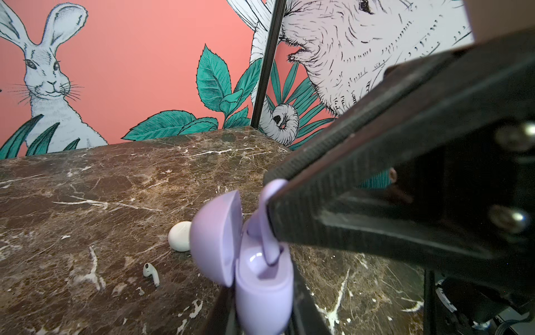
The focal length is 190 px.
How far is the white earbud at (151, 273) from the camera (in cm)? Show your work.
Real span ≈ 2.7 cm
Endpoints: (143, 266), (159, 279)
Apparent span = √((159 − 143)² + (279 − 266)²) = 21 px
Depth = focal length × real span ÷ apparent span = 190 × 2.7 ÷ 21 = 24.4 cm
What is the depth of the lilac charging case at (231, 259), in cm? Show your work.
Real span ≈ 3.3 cm
Endpoints: (196, 262), (290, 256)
Apparent span = √((290 − 196)² + (262 − 256)²) = 94 px
Depth = focal length × real span ÷ apparent span = 190 × 3.3 ÷ 94 = 6.7 cm
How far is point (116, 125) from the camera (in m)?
0.52
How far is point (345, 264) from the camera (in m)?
0.35
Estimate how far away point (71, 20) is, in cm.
38.7
